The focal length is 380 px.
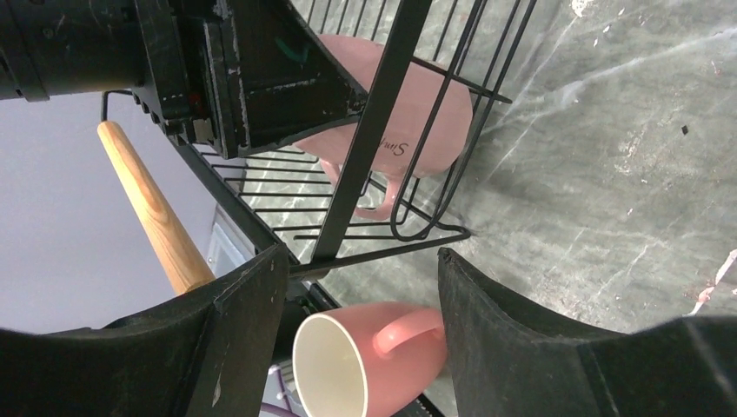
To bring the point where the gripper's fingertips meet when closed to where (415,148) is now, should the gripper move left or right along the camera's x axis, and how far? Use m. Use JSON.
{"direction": "right", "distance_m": 0.030}

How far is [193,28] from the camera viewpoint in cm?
13.8

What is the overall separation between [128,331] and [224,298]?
2.8 centimetres

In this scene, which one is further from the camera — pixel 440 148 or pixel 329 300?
pixel 329 300

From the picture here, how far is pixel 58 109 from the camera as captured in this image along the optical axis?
0.440 metres

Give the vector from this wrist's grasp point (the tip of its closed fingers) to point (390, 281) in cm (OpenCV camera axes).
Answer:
(2.0, 5.0, 20.2)

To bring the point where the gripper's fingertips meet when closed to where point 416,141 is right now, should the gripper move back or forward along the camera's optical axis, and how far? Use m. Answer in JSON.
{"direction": "forward", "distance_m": 0.075}

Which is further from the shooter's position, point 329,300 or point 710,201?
point 329,300

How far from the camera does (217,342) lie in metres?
0.083

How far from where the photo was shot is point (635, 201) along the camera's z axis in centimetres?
21.4

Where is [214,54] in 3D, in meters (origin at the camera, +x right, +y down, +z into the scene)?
(-0.057, -0.054, 0.133)

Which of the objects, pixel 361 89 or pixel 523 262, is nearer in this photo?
pixel 361 89

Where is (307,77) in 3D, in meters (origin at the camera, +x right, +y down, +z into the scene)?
(-0.031, -0.058, 0.169)

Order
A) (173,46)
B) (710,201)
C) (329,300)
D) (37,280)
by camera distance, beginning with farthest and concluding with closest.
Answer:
1. (37,280)
2. (329,300)
3. (710,201)
4. (173,46)

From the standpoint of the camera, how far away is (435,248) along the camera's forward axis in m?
0.314

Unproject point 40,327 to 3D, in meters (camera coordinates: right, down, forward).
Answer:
(-0.485, 0.175, 0.540)

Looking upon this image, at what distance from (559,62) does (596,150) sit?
64 mm

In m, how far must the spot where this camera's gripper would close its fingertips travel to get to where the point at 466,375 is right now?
0.064

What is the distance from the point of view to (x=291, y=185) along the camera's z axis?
0.473 meters

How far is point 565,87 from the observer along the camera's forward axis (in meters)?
0.241

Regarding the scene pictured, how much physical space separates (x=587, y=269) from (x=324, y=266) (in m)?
0.165

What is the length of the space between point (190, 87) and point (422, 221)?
218 millimetres

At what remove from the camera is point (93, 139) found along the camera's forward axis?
47.6cm

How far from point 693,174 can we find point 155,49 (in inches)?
10.08

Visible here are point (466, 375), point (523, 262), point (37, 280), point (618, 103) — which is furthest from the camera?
point (37, 280)

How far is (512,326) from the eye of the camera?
0.236 feet

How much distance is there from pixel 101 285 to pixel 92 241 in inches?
3.18
